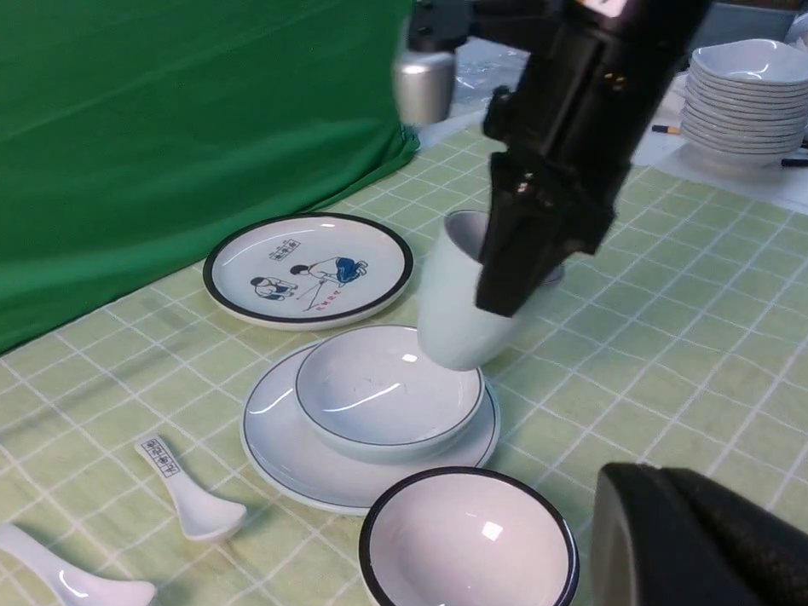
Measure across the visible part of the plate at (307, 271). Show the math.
Real size ≈ 18.7 cm
Opposite edges: (205, 284), (413, 260)
Size in pixels = sqrt((413 - 205)^2 + (284 - 260)^2) = 209 px
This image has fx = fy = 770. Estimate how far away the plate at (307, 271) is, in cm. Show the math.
Depth = focal length * real size / size in pixels = 770 * 18.7 / 209 = 68.9 cm
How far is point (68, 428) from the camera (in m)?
0.56
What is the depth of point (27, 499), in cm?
50.3
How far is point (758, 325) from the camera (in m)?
0.64
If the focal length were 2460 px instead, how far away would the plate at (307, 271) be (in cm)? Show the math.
Depth = focal length * real size / size in pixels = 2460 * 18.7 / 209 = 220.1 cm
